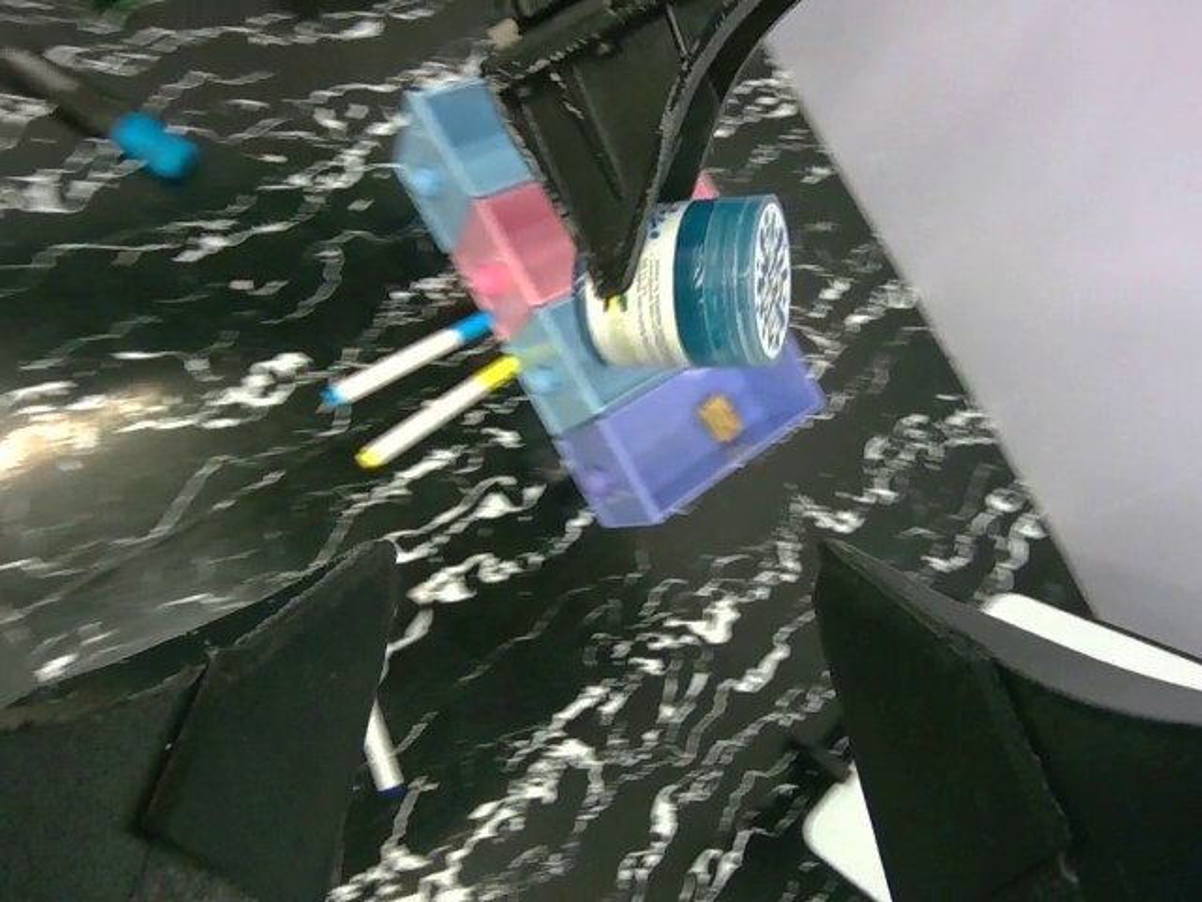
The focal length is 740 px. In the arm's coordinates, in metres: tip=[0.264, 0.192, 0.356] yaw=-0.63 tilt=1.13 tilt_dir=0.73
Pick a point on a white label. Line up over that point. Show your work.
White label: pixel (631, 327)
Spot straight below the gripper: (388, 599)
Offset right in the image ≈ 0.049 m
Offset up in the image ≈ 0.090 m
Image right, in the arm's axes = (cos(yaw), sin(yaw)) = (cos(-0.63), sin(-0.63)) = (0.808, -0.589)
Image up, in the arm's axes = (-sin(yaw), cos(yaw)) = (0.589, 0.808)
Move = offset right × image right + offset up × image up = 0.049 × (0.808, -0.589) + 0.090 × (0.589, 0.808) = (0.093, 0.044) m
Target = tip + move = (0.264, 0.192) + (0.093, 0.044) = (0.357, 0.236) m
Length of the move = √(0.093² + 0.044²) = 0.103 m
Already lined up (within 0.02 m)? 0.103 ≥ 0.02, so no
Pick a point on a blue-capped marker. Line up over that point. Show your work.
Blue-capped marker: pixel (470, 329)
Spot straight below the gripper: (388, 599)
Offset right in the image ≈ 0.043 m
Offset up in the image ≈ 0.181 m
Image right, in the arm's axes = (cos(yaw), sin(yaw)) = (cos(-0.63), sin(-0.63)) = (0.808, -0.589)
Image up, in the arm's axes = (-sin(yaw), cos(yaw)) = (0.589, 0.808)
Move = offset right × image right + offset up × image up = 0.043 × (0.808, -0.589) + 0.181 × (0.589, 0.808) = (0.141, 0.121) m
Target = tip + move = (0.264, 0.192) + (0.141, 0.121) = (0.405, 0.313) m
Length of the move = √(0.141² + 0.121²) = 0.186 m
Already lined up (within 0.02 m)? 0.186 ≥ 0.02, so no
